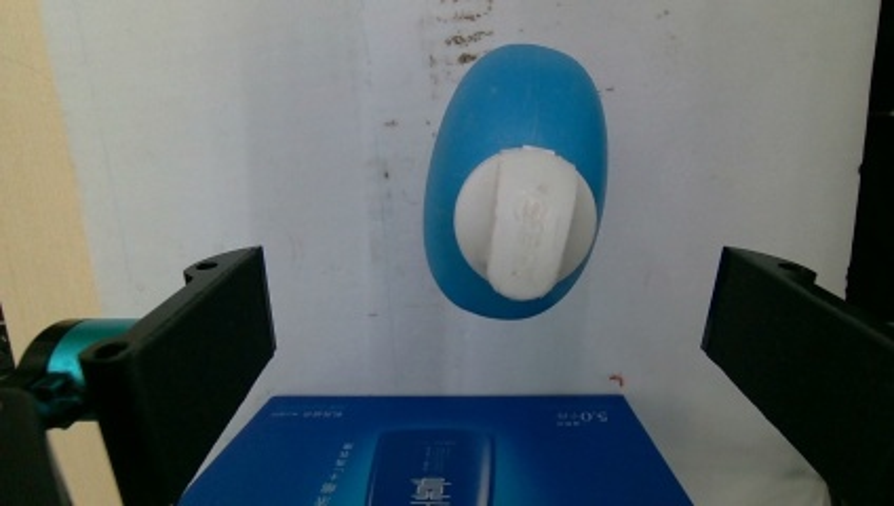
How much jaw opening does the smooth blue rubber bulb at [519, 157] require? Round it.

~5 centimeters

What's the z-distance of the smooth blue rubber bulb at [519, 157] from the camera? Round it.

~10 centimeters

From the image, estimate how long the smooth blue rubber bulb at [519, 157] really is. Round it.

~8 centimeters

